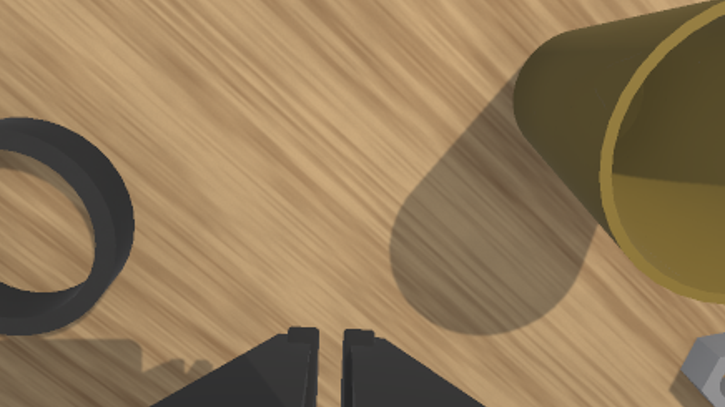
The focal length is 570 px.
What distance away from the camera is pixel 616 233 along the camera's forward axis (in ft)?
0.50

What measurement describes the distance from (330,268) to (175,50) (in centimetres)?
12.0

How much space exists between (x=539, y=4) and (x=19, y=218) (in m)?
0.25

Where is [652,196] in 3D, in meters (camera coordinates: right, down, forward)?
(0.105, -0.003, 0.214)

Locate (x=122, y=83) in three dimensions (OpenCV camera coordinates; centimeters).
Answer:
(-10.4, -5.2, 23.7)

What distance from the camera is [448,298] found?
0.28 meters

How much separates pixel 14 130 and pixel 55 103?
25 millimetres

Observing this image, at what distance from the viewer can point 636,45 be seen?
149mm

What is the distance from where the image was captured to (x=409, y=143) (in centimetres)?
25.3

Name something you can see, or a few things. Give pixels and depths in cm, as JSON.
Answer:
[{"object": "cup", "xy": [712, 138], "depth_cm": 21.1}]

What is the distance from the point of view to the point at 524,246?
0.27 meters

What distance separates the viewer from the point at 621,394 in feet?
0.99

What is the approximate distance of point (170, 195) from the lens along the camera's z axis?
255 mm

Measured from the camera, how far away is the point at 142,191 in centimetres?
25.3
